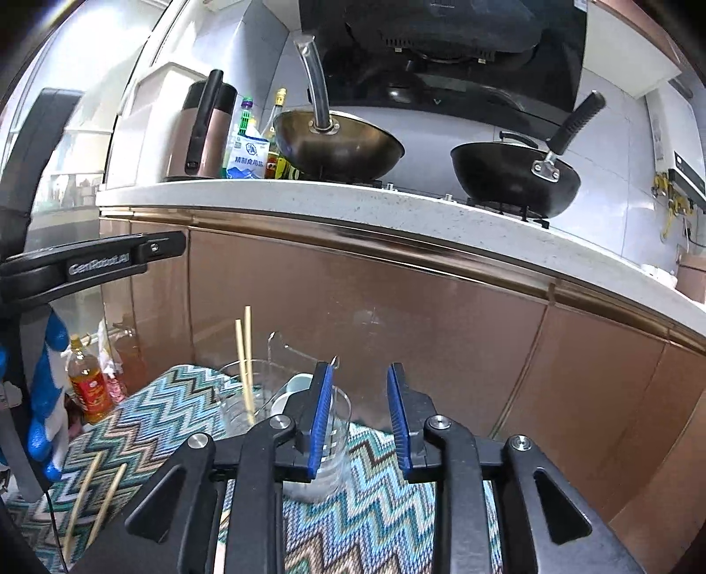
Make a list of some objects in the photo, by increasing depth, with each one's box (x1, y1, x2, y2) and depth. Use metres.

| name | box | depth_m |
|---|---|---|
| wooden chopstick | [236, 319, 255, 425] | 0.263 |
| black wok | [451, 92, 605, 218] | 0.406 |
| brown electric kettle | [164, 70, 237, 181] | 0.420 |
| black wok | [274, 34, 405, 183] | 0.490 |
| glass sauce bottle | [262, 88, 290, 179] | 0.728 |

